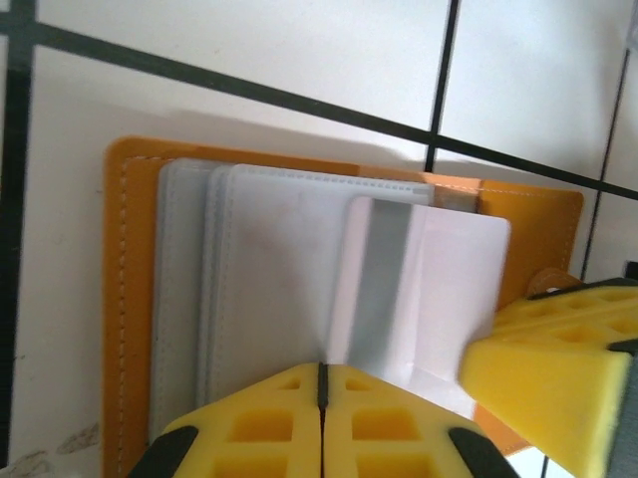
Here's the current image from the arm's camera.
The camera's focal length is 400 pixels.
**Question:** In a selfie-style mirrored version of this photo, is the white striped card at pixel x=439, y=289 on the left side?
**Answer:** Yes

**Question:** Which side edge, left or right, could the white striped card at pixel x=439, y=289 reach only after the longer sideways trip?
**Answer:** Left

